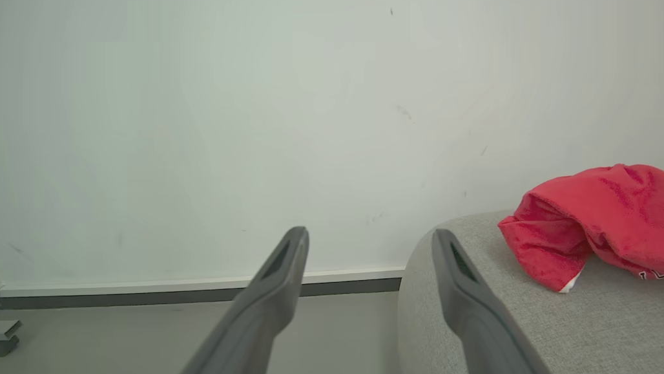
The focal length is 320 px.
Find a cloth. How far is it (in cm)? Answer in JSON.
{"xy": [617, 212], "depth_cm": 24.8}
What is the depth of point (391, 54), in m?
0.531
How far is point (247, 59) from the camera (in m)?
0.527
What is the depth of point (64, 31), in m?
0.493
